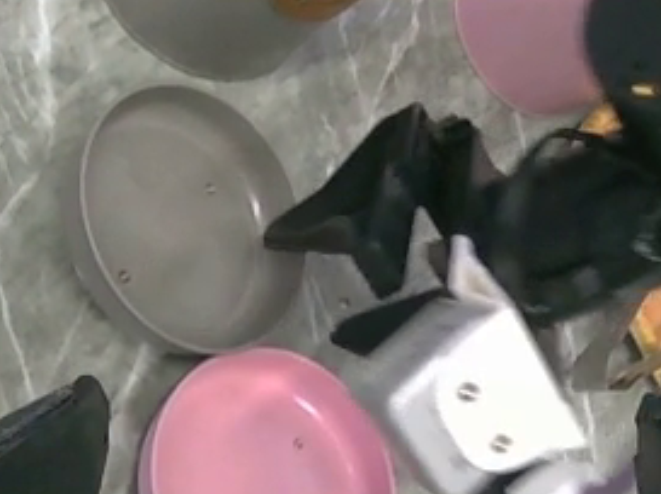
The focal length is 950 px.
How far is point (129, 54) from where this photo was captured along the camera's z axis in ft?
1.390

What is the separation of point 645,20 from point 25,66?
0.260m

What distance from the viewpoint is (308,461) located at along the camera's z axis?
16.19 inches

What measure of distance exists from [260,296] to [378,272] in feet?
0.447

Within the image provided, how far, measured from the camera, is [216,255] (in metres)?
0.417

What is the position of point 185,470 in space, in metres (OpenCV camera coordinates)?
(-0.056, 0.088, 0.371)

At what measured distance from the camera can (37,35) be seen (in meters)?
0.404

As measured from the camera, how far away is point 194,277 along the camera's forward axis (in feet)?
1.343

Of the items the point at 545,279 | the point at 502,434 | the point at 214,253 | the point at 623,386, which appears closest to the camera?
the point at 502,434

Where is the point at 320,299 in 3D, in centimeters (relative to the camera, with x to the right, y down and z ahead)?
(-0.4, 2.5, 44.2)

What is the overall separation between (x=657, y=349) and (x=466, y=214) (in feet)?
0.852

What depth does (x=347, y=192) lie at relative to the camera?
35.8 centimetres

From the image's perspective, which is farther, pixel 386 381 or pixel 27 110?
pixel 27 110

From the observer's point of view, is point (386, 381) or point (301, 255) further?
point (301, 255)

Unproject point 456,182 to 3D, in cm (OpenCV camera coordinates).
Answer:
(4.4, -2.2, 32.6)

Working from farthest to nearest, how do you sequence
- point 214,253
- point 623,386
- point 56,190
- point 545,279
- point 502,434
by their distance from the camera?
1. point 623,386
2. point 214,253
3. point 56,190
4. point 545,279
5. point 502,434

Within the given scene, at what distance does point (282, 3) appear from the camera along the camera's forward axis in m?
0.374

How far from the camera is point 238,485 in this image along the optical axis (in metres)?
0.387

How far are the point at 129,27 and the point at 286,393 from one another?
0.172 meters

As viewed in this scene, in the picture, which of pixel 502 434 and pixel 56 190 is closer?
pixel 502 434

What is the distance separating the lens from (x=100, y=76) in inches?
16.28

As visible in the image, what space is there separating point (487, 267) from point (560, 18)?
0.223 m

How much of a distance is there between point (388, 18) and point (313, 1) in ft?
0.450
